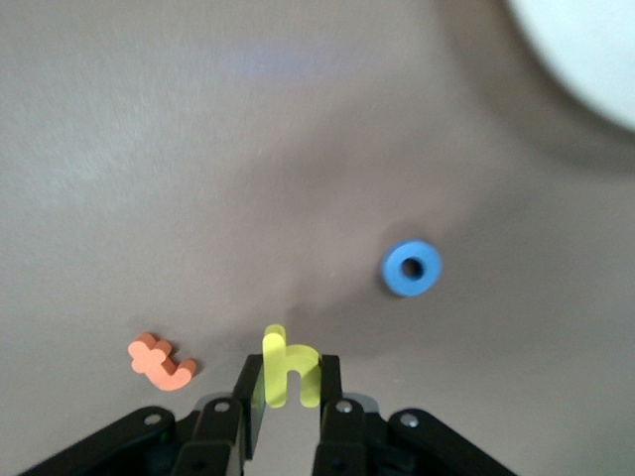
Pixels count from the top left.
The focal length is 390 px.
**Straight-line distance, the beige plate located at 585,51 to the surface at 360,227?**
4.5 inches

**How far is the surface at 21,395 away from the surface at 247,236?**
5.3 inches

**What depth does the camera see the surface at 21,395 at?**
7.2 inches

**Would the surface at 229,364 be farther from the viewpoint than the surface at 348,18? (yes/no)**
Yes

